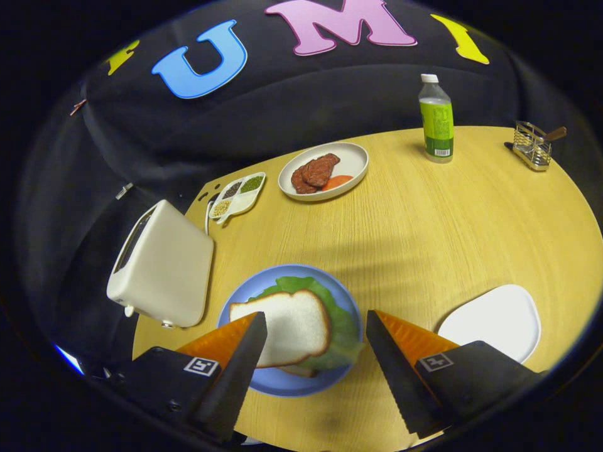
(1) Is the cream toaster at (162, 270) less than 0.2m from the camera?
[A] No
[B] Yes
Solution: A
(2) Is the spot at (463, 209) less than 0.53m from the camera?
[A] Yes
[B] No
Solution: A
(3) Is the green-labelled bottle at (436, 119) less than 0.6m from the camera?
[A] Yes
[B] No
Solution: A
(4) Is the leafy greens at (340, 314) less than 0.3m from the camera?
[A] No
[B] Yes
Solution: B
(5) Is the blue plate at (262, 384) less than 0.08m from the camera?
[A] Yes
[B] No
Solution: B
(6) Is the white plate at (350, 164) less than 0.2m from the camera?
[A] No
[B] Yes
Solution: A
